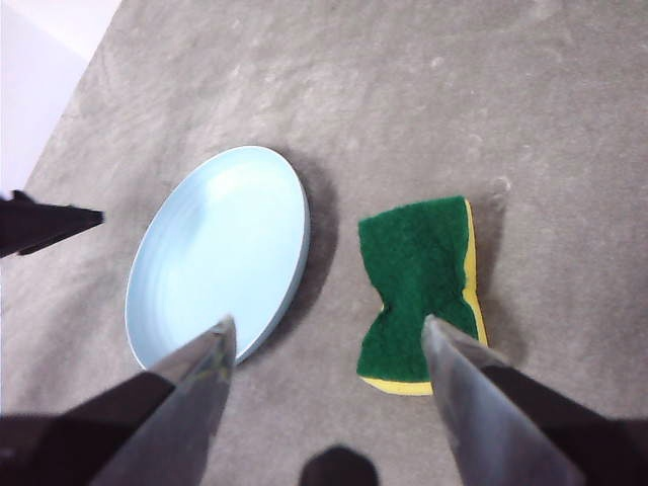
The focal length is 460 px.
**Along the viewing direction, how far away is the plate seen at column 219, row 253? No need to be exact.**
The depth is 40cm.

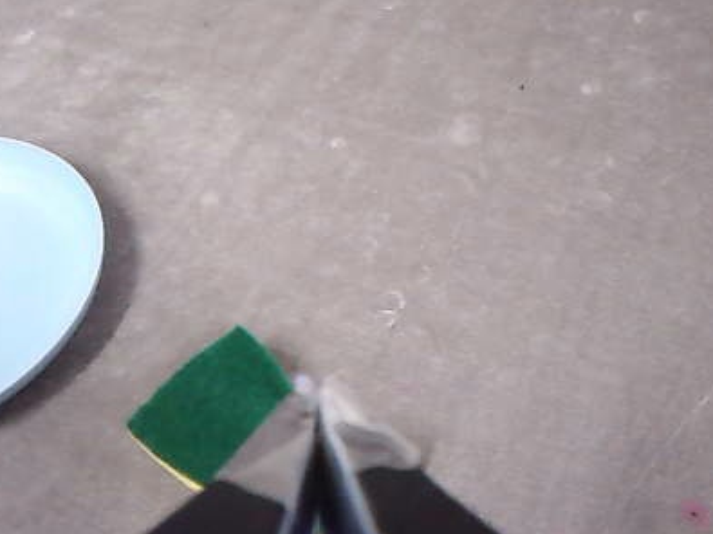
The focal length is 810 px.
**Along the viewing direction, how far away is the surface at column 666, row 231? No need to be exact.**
The depth is 44cm.

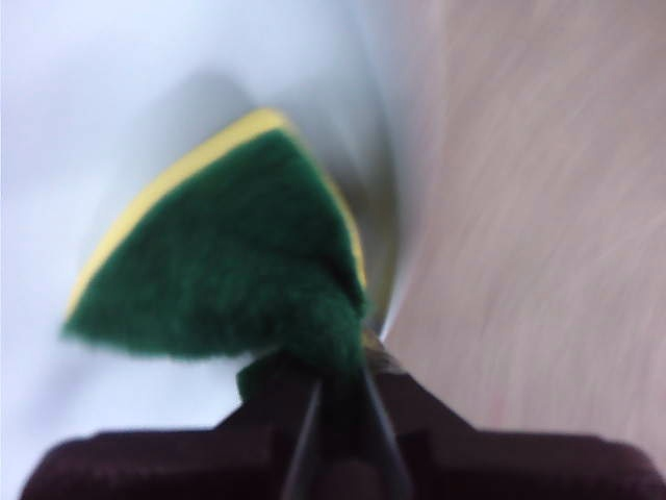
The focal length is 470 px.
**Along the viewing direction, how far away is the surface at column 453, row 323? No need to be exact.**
The depth is 29cm.

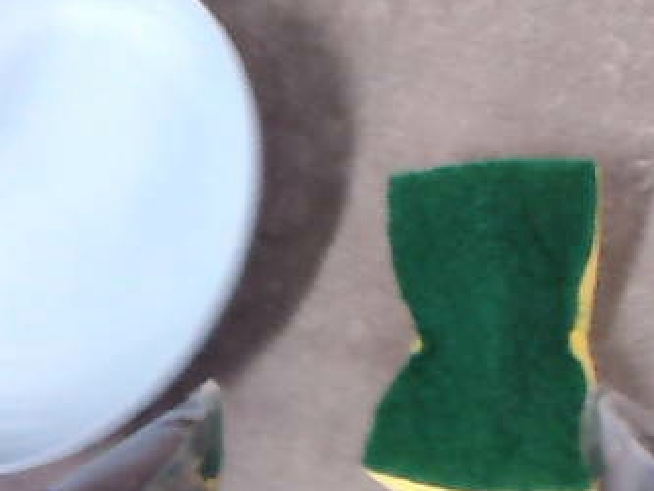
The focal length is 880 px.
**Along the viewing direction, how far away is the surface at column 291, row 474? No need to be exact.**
The depth is 31cm.

